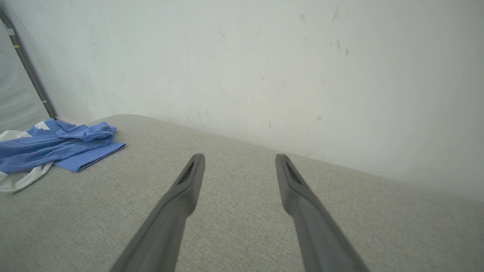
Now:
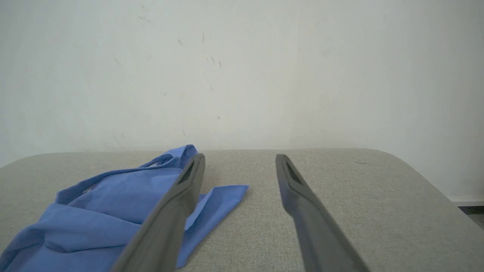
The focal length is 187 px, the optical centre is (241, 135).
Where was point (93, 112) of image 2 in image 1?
[185, 84]
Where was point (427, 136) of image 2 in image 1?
out of view
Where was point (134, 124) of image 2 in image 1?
[220, 104]
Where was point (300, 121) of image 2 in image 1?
[436, 149]
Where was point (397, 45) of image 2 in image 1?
out of view
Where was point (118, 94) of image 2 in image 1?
[212, 70]
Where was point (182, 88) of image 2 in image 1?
[284, 75]
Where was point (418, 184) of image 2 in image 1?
out of view
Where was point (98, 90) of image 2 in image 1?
[193, 63]
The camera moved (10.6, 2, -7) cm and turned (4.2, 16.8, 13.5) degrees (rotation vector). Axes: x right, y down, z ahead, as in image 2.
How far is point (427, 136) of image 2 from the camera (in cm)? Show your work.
Match in image 1: out of view, so can't triangulate
Depth ≈ 51.0 cm
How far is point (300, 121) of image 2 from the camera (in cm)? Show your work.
Match in image 1: (436, 149)
Lens distortion: too large to triangulate
Depth ≈ 53.4 cm
